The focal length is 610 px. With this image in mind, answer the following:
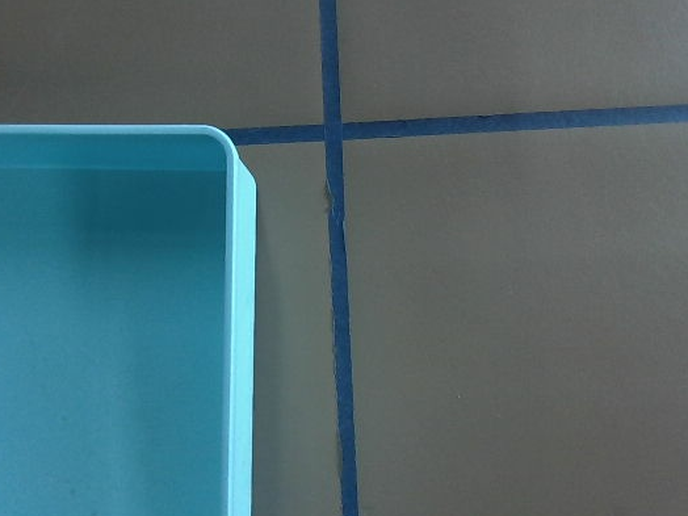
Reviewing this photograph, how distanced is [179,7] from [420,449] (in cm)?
30.5

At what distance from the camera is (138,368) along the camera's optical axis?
37.0cm

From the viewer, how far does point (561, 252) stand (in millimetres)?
362

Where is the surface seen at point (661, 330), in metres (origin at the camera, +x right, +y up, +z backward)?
(0.189, -0.043, -0.363)

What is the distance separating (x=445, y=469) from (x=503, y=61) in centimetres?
24.7

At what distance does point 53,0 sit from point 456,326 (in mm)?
314

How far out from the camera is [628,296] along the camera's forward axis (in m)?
0.362

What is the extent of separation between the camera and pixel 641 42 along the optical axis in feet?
1.165

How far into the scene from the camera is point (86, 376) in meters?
0.371

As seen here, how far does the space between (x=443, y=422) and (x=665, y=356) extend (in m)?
0.138

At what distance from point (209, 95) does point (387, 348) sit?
0.187 meters

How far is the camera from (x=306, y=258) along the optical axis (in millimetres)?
367

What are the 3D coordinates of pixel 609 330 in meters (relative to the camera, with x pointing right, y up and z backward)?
(0.159, -0.043, -0.364)

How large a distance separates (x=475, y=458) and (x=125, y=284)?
23.6 centimetres

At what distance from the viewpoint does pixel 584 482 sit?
0.369 m

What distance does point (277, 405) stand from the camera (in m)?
0.372

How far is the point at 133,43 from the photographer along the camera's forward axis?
364 millimetres

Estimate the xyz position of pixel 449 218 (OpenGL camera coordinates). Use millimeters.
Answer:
(63, 24, -363)
